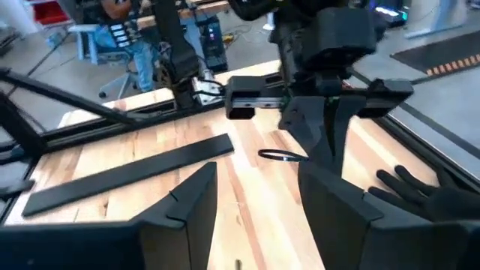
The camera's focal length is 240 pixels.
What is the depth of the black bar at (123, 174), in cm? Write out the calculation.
Physical span ≈ 39.8 cm
Endpoints: (25, 206), (230, 141)
Span in pixels = √((230 − 25)² + (206 − 141)²) = 215 px
Depth = focal length × physical span / span in pixels = 240 × 39.8 / 215 = 44.4 cm
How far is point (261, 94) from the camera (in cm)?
23.6
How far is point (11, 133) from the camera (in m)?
0.511
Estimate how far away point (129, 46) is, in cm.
210.0
